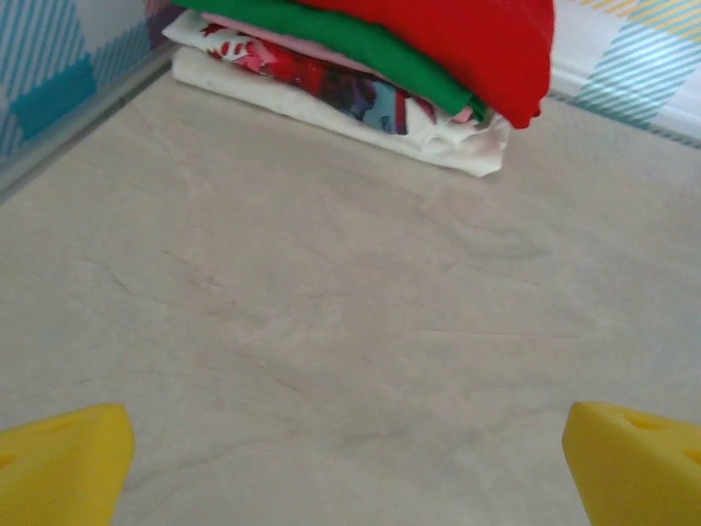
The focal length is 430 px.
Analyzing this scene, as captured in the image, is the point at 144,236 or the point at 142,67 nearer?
the point at 144,236

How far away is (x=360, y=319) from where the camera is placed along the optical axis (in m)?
0.241

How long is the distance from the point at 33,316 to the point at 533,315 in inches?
10.85

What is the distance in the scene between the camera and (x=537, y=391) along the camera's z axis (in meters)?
0.234

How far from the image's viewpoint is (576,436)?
8.9cm

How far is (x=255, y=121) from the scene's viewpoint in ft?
1.086

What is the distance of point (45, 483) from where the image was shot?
0.068m

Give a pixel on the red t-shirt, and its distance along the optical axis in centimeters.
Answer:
(460, 32), 28.9 centimeters

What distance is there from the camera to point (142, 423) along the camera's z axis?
18.7 centimetres

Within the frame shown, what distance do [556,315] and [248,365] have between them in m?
0.192

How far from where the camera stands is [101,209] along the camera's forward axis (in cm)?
25.2

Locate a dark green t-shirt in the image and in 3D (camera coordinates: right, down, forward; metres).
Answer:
[362, 44], at (0.013, -0.156, 0.302)

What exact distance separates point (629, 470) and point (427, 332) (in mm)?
170

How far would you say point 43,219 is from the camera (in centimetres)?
24.0

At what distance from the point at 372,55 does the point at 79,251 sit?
0.227 meters

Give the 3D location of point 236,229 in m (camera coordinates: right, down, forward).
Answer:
(-0.066, -0.021, 0.263)

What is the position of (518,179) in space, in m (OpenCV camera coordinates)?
(0.143, -0.070, 0.352)

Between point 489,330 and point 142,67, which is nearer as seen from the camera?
point 489,330

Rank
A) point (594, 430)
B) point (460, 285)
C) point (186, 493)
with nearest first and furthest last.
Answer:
point (594, 430), point (186, 493), point (460, 285)

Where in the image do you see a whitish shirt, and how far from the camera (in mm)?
(330, 110), 331 mm
